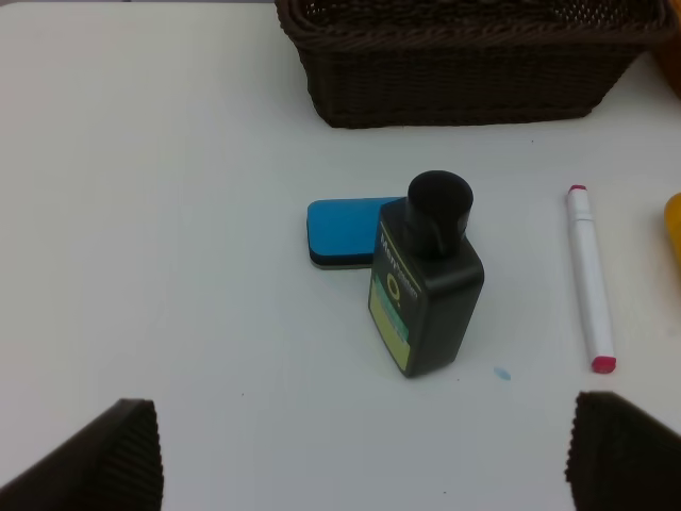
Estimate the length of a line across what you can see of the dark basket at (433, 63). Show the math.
True size ~ 24.6 cm
Edges: (303, 63), (629, 63)
Size in the image = 629 - 303 = 326 px
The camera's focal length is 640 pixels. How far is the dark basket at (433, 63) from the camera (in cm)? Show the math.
Depth = focal length * true size / size in the image = 640 * 24.6 / 326 = 48.3 cm
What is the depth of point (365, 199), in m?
0.460
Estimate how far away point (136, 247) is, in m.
0.446
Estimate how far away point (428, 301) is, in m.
0.325
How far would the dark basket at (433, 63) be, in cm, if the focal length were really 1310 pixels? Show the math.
Depth = focal length * true size / size in the image = 1310 * 24.6 / 326 = 98.9 cm
